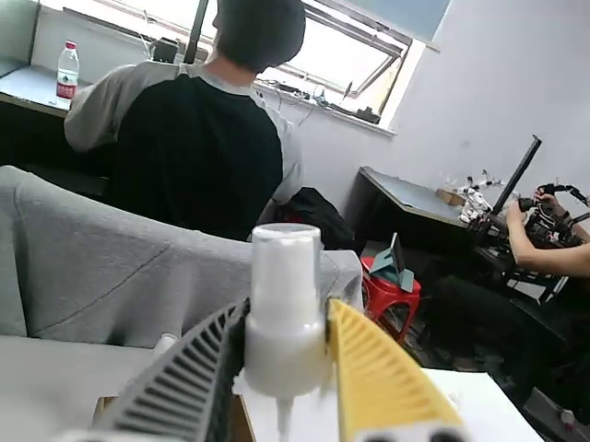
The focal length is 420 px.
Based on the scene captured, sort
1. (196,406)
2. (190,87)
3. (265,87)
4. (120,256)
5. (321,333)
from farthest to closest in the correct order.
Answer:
(265,87) → (190,87) → (120,256) → (321,333) → (196,406)

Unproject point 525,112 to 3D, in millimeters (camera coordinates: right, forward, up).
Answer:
(1509, 2679, 687)

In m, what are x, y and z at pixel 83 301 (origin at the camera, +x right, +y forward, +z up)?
(-0.254, 0.518, -0.101)

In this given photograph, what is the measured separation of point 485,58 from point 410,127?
22.42 inches

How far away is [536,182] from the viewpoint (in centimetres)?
290.0

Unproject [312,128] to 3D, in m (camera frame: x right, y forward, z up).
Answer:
(0.140, 2.429, 0.535)

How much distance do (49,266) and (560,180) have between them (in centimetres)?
326.3

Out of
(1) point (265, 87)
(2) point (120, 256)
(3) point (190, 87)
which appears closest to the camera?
(2) point (120, 256)

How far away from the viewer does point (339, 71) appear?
2.362 meters

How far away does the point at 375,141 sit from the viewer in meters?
2.569

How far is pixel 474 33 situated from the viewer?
94.31 inches

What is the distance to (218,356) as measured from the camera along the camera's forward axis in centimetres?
9.7

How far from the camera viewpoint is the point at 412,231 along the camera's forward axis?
91.82 inches

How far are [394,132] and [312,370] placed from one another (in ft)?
8.538

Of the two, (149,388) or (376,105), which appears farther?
(376,105)

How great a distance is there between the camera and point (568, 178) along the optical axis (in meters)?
2.920

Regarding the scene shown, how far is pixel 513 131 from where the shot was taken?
8.932ft

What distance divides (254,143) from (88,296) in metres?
0.471

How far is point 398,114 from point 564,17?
1.121 meters

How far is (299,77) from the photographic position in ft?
7.629

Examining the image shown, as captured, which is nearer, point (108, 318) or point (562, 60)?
point (108, 318)

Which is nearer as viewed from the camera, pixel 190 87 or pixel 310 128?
pixel 190 87

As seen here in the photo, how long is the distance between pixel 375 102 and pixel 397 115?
6.48 inches
